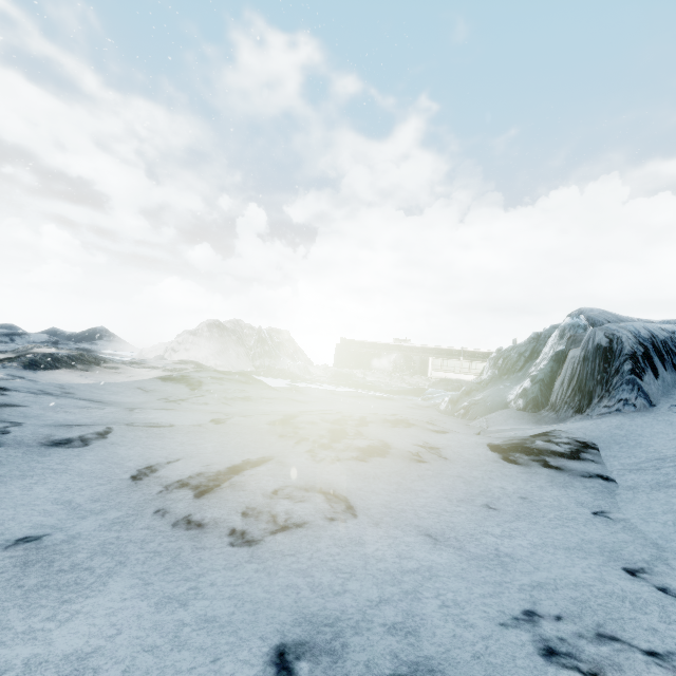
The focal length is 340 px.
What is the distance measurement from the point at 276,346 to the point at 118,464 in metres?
38.2

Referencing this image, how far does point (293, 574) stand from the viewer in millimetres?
2207

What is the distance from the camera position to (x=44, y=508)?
287 cm

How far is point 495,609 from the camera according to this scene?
6.62 ft

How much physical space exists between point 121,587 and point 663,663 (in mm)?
2922

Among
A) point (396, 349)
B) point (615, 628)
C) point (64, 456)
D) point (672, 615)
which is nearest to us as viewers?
point (615, 628)

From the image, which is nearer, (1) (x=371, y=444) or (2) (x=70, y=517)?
(2) (x=70, y=517)

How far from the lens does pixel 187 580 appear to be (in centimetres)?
209

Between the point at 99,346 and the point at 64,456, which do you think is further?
the point at 99,346

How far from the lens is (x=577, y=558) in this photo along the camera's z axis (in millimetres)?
2744

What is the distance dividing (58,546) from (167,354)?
111 ft

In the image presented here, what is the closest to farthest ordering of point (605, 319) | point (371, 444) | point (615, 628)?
point (615, 628) → point (371, 444) → point (605, 319)

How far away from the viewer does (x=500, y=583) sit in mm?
2297

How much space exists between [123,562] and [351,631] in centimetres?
155

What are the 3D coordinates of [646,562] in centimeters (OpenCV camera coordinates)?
(248, 180, 271)

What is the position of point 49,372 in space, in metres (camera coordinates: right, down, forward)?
(-9.55, 1.13, 11.17)

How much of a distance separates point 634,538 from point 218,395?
993 centimetres

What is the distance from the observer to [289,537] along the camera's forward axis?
261 cm

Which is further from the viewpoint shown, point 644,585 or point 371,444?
point 371,444

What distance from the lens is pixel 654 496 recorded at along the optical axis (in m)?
3.94

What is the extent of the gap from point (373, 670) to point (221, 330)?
125 feet

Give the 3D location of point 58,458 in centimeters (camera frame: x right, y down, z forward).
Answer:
(-326, 141, 395)

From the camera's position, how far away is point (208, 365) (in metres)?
30.4
